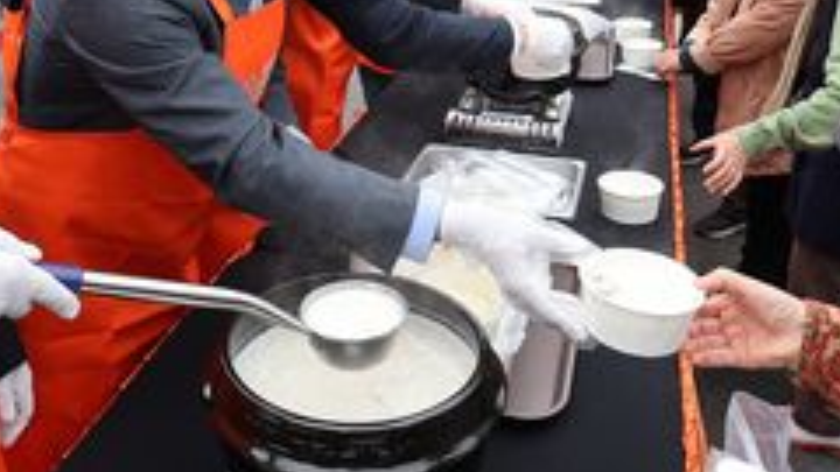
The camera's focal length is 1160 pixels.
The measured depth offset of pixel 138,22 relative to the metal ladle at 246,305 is 0.33 meters.
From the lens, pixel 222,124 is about 1.34 meters away.
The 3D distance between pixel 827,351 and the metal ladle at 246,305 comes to 0.63 meters.
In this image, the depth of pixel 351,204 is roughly 1.32 meters.
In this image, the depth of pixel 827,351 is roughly 1.25 meters.
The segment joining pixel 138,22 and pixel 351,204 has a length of 0.33 meters.
